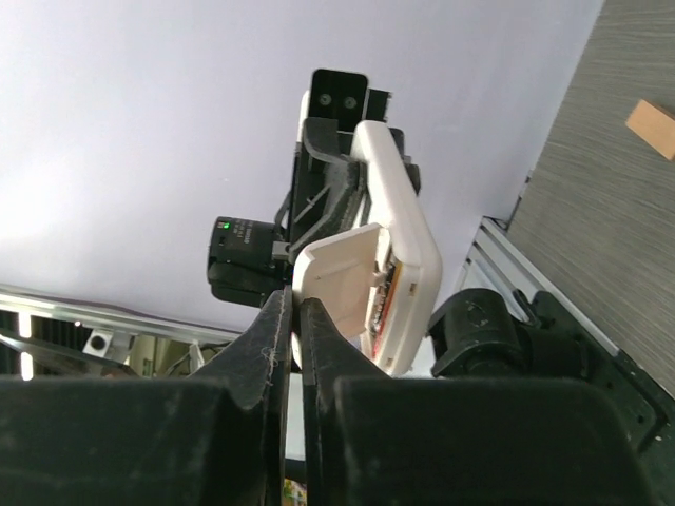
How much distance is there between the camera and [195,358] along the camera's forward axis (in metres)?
0.753

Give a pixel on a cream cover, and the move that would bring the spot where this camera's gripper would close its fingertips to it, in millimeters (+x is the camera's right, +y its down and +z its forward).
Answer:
(338,276), offset (14, -10, 0)

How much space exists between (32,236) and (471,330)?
2.236 feet

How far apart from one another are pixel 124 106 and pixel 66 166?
0.133 metres

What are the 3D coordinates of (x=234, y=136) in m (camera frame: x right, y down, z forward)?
(-0.151, -0.170, 0.655)

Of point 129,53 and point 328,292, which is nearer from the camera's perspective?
point 328,292

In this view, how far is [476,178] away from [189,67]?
44.7 centimetres

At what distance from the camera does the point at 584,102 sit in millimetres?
538

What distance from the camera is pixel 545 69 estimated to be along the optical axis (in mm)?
645

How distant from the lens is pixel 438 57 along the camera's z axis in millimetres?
629

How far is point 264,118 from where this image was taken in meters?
0.647

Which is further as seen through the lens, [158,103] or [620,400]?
[158,103]

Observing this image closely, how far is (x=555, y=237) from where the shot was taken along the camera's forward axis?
1.786ft

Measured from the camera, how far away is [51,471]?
28 mm

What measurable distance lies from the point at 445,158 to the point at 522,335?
334 mm

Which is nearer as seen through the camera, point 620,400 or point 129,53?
point 620,400

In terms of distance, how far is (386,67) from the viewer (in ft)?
2.069

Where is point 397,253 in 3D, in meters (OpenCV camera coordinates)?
(0.018, 0.000, 0.144)
